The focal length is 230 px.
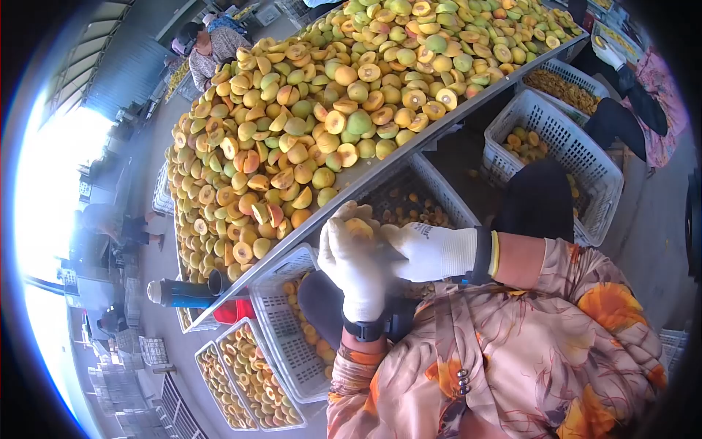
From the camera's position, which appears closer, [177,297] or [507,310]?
[507,310]

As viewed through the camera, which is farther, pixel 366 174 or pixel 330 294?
pixel 366 174

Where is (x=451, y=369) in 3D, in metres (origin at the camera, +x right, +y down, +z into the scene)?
(0.102, 0.161, 0.202)

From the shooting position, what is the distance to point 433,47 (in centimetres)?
44.0

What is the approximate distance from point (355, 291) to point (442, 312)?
135 mm

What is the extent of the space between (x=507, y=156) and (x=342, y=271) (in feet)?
1.98

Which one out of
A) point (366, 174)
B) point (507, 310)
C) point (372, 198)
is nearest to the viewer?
point (507, 310)

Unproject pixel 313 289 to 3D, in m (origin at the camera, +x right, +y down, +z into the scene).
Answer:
(-0.101, 0.131, 0.449)

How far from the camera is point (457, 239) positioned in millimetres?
269

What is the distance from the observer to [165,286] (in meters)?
0.51

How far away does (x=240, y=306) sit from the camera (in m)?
0.85

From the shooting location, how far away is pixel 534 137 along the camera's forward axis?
69.7 centimetres

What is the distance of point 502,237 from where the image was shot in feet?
0.81

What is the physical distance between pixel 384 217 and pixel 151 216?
8.437 feet

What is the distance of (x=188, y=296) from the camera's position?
57.8 cm

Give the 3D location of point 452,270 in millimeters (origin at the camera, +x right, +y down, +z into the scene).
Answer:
(117, 56, 269)

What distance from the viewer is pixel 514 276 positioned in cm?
23.4

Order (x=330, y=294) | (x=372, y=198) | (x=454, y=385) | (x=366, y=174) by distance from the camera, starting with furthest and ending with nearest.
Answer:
1. (x=372, y=198)
2. (x=366, y=174)
3. (x=330, y=294)
4. (x=454, y=385)

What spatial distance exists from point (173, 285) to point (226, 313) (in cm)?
47.8

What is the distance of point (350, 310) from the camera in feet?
1.01

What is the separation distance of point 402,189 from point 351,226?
2.225ft

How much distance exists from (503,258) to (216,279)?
0.81 m

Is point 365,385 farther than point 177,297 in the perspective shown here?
No
